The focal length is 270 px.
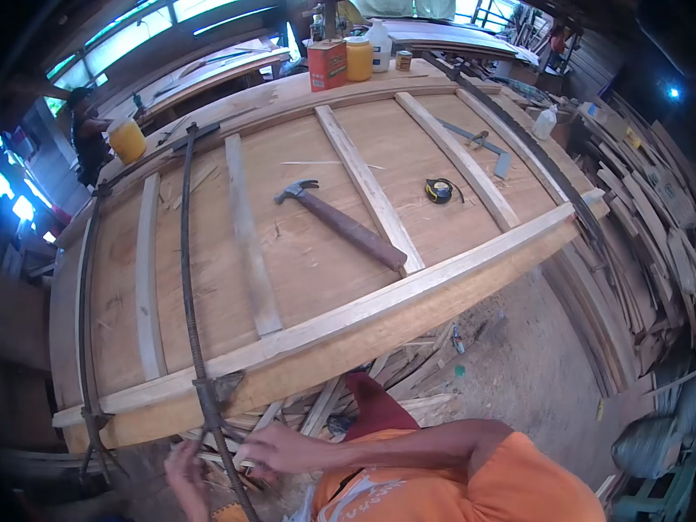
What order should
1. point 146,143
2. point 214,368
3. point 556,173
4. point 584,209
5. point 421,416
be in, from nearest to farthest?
point 214,368
point 584,209
point 556,173
point 146,143
point 421,416

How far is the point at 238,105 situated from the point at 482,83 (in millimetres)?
1218

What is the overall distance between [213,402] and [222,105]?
1.285m

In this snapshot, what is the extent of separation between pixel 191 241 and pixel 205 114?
860 mm

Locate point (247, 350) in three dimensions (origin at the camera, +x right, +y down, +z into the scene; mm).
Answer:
(-180, 156, 433)

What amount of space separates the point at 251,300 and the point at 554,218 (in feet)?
2.574

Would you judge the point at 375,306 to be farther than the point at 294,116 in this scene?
No

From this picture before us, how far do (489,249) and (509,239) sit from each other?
2.68 inches

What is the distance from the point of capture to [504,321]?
1.557 metres

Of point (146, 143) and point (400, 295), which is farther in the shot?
point (146, 143)

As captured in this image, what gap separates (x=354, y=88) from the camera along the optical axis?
81.0cm

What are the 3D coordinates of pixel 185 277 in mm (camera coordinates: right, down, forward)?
(-319, 28, 454)

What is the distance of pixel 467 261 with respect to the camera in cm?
50.4

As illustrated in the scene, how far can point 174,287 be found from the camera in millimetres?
517

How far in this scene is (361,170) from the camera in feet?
2.008

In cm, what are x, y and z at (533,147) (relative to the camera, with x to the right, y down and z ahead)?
(61.2, -39.8, 68.3)

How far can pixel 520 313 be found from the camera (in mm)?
1576

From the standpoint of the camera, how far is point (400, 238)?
531 mm

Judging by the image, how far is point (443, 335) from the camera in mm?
1534

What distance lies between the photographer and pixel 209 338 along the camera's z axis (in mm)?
479

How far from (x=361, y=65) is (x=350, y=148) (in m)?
0.742

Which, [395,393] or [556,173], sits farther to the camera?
[395,393]

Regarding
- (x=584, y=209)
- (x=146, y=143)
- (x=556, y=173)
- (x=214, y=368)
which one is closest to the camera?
(x=214, y=368)
